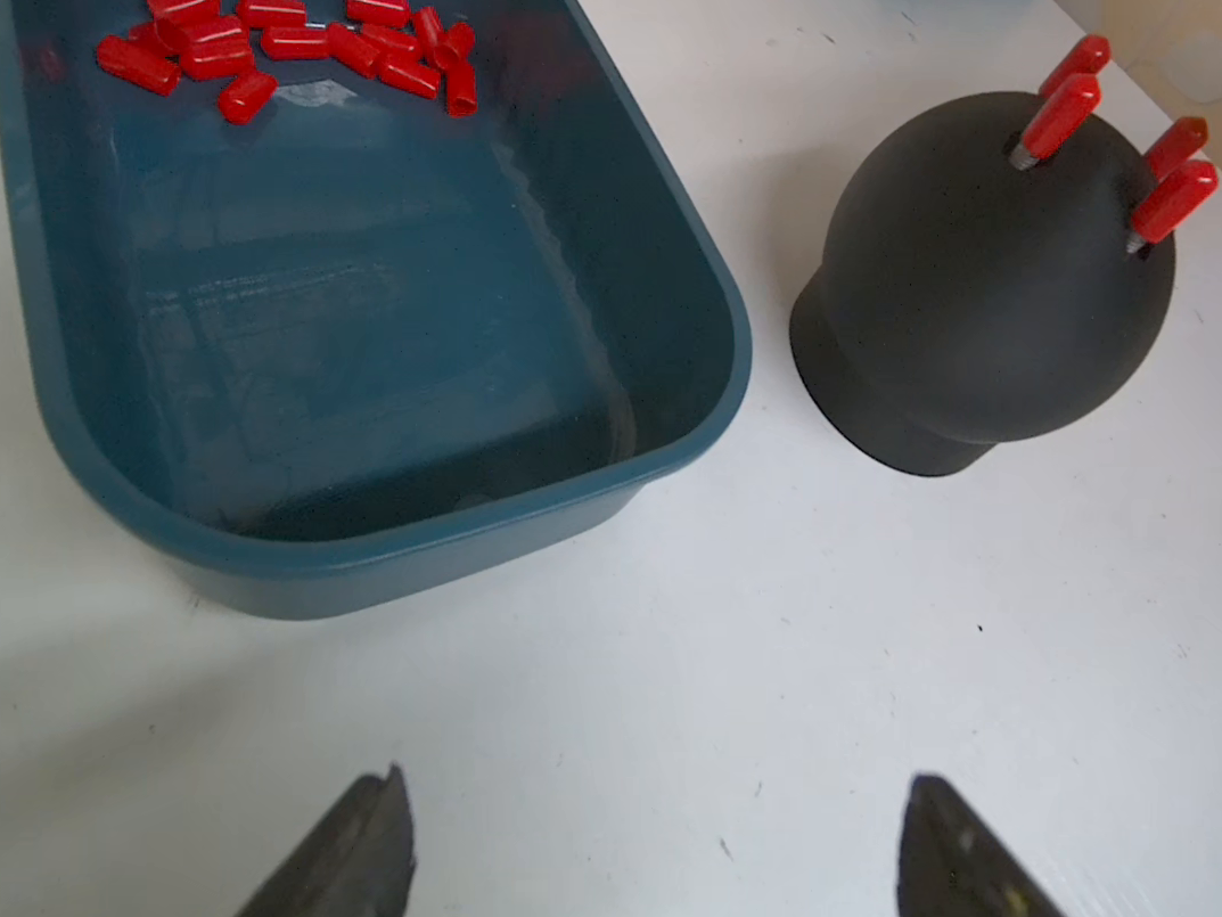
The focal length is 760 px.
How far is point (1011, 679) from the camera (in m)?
0.268
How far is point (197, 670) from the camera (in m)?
0.183
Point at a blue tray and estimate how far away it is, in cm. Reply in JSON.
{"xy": [387, 330], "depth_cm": 25.0}
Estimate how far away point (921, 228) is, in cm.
25.1
